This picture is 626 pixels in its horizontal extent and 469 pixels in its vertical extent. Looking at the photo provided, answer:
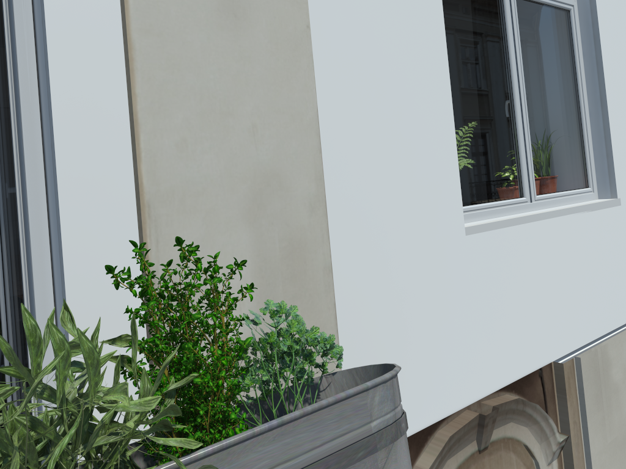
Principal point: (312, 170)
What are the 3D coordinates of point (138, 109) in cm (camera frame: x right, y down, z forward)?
(-48, -17, 147)

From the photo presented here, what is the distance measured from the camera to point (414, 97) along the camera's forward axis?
2.30 metres

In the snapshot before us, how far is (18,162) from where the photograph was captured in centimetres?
153

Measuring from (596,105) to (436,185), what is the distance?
1.78 metres

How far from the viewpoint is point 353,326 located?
78.4 inches

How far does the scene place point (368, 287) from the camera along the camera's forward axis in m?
2.05

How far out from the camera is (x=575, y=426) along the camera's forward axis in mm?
2761

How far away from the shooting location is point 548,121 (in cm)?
323

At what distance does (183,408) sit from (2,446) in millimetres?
174

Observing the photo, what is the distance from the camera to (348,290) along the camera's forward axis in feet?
6.52

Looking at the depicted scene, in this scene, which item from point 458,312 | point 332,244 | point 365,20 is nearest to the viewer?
point 332,244

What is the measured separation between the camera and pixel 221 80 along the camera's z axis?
163 cm

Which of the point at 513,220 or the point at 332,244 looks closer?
the point at 332,244

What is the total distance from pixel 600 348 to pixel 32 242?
9.34 ft

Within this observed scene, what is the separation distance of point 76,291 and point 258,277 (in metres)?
0.51

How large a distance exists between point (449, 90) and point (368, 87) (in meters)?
0.50

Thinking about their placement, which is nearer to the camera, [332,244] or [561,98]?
[332,244]

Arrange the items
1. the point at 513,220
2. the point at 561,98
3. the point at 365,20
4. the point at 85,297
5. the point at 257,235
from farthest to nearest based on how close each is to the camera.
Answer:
the point at 561,98
the point at 513,220
the point at 365,20
the point at 257,235
the point at 85,297

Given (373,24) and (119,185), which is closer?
(119,185)

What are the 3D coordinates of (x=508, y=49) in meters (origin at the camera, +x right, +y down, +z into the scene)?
(1.09, -0.68, 3.02)

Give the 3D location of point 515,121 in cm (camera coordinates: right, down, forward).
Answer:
(113, -27, 300)

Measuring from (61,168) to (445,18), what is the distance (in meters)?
1.99

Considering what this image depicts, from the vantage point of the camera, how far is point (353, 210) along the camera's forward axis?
2.04 metres
